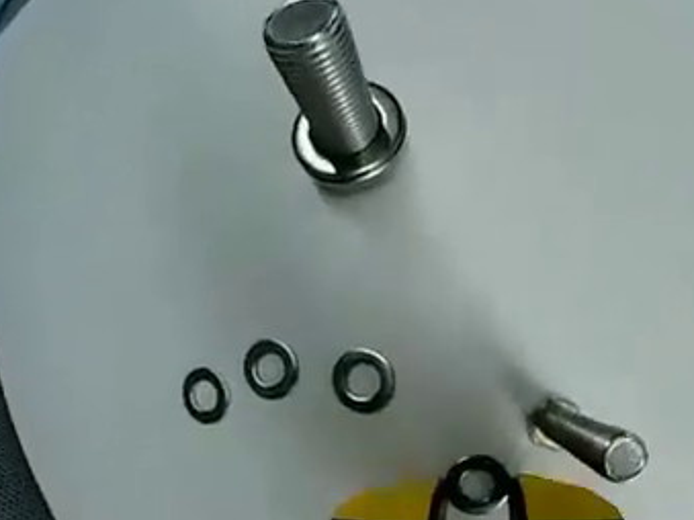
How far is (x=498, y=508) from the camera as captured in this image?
10.9 cm

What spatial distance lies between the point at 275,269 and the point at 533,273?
0.084 m

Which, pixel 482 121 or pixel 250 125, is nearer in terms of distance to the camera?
pixel 482 121

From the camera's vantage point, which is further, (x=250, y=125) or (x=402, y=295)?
(x=250, y=125)

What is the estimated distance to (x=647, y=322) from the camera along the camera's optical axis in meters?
0.111

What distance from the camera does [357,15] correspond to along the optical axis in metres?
0.168

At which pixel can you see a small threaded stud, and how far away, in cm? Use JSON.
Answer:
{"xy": [590, 439], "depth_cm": 6.7}

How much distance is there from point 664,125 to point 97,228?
23.9cm

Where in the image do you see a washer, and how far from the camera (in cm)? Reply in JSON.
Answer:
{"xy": [478, 486], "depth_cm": 11.3}

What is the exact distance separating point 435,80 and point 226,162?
84 millimetres

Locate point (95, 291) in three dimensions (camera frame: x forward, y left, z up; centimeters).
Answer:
(16.6, 11.2, -1.1)

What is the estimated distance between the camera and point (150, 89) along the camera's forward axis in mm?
188

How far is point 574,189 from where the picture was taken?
127 mm

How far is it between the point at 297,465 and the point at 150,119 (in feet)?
0.523

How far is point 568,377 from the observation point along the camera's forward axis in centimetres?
11.4

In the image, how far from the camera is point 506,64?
5.71 inches

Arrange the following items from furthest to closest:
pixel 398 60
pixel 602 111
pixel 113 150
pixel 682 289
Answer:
pixel 113 150, pixel 398 60, pixel 602 111, pixel 682 289

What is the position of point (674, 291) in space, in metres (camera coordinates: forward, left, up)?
(0.111, -0.104, -0.009)

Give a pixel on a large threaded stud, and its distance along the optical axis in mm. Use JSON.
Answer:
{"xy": [328, 87], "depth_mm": 101}

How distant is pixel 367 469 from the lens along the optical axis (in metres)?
0.123
